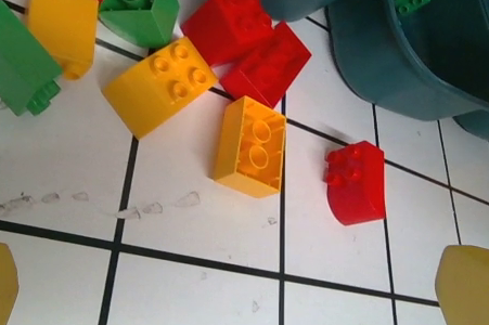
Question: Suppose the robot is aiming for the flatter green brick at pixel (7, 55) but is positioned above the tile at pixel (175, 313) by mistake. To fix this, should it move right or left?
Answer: left

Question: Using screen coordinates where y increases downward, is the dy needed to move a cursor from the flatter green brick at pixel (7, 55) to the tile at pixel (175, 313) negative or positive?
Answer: positive

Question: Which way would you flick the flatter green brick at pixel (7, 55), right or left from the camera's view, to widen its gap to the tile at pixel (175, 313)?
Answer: left

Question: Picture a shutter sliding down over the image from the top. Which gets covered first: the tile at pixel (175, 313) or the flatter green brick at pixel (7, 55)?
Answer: the flatter green brick

